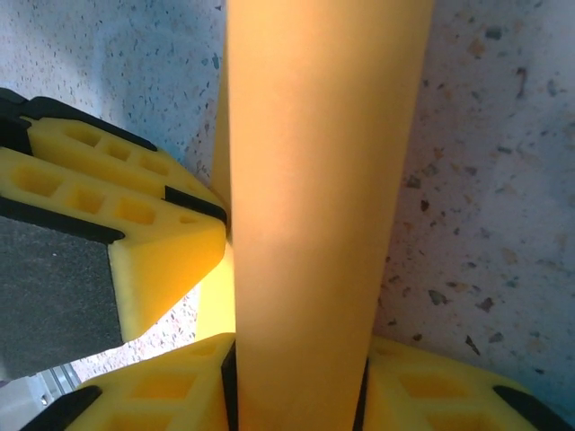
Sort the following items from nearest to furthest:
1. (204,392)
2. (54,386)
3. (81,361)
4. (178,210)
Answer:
(204,392) → (178,210) → (81,361) → (54,386)

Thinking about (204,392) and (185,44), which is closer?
(204,392)

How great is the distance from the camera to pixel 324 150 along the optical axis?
0.052 metres

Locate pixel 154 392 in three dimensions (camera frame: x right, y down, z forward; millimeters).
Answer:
(-27, 35, 70)

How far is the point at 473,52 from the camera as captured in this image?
68 mm

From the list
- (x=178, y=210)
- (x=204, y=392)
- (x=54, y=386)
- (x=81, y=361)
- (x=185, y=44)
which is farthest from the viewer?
(x=54, y=386)

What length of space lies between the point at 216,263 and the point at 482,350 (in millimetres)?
78

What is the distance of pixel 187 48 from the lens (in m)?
0.125

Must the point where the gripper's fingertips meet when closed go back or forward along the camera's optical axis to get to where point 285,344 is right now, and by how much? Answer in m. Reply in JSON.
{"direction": "back", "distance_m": 0.028}

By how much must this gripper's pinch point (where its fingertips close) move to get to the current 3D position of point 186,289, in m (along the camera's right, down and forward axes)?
(-0.032, -0.013, 0.013)

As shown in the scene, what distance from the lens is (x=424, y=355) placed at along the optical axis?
7.5 centimetres

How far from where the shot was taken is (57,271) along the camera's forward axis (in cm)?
7.9

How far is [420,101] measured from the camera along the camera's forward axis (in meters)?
0.076

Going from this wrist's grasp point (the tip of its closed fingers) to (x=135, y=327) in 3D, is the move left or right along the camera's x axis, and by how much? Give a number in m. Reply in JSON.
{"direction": "left", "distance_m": 0.043}

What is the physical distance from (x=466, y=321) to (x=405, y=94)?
0.171ft

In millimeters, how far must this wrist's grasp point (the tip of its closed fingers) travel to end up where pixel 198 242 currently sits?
40

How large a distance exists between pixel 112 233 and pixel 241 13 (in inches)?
2.25

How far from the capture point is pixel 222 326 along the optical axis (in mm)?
131

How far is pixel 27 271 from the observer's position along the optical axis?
0.078 metres

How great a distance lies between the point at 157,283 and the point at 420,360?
0.219ft

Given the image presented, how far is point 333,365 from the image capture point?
0.219ft

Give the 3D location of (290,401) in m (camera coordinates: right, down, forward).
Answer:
(0.000, 0.037, 0.070)

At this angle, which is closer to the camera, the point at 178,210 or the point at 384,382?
the point at 384,382

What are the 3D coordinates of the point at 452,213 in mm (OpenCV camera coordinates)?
(35, -1, 75)

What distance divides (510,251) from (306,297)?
0.138ft

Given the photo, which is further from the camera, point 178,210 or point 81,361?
point 81,361
